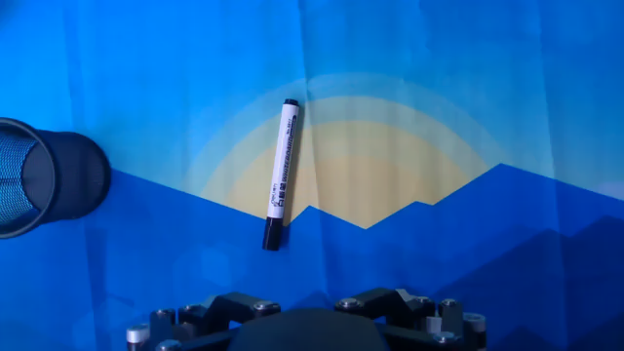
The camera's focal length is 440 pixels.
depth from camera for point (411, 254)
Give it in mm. 427 mm
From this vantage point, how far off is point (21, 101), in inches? 16.5 in
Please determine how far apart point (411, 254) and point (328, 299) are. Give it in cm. 9.2 cm
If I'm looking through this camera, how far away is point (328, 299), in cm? 42.4 cm
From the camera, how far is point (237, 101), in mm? 423 mm
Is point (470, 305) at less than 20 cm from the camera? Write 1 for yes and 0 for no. 0
